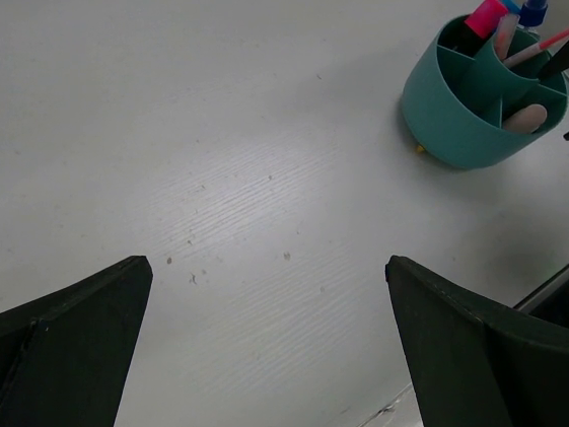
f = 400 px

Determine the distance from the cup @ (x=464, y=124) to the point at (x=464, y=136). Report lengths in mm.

Approximately 14 mm.

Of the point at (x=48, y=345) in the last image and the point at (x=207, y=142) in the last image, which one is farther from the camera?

The point at (x=207, y=142) in the last image.

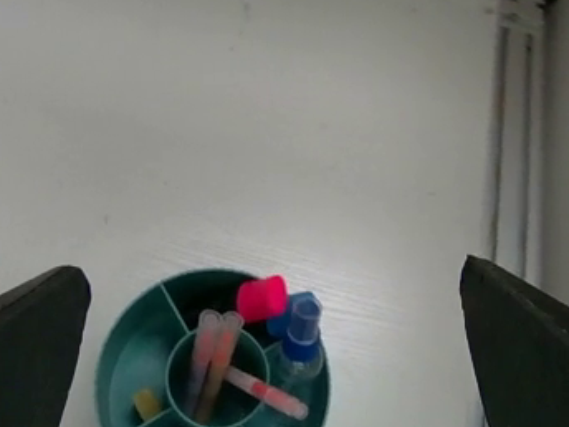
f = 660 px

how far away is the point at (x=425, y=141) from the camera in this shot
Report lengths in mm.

Approximately 623 mm.

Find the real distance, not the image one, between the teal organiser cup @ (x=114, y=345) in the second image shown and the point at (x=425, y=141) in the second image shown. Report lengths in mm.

Approximately 346 mm.

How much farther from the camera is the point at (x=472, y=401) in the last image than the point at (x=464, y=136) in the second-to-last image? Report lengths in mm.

156 mm.

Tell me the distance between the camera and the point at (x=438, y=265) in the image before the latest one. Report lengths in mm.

Approximately 408 mm.

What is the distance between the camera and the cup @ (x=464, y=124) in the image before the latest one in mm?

Approximately 371 mm.

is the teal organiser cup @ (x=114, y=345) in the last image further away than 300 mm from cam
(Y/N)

Y.

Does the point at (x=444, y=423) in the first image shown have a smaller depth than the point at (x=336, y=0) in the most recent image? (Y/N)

Y.

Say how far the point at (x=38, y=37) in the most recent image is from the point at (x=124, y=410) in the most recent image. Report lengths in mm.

Approximately 348 mm.

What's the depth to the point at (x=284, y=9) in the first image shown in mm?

Approximately 492 mm.

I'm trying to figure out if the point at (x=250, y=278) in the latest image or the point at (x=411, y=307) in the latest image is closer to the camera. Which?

The point at (x=250, y=278) in the latest image.

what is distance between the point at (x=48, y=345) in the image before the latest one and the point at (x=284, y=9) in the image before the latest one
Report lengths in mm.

Approximately 497 mm.

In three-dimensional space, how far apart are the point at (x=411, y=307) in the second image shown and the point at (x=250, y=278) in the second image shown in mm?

Approximately 178 mm.

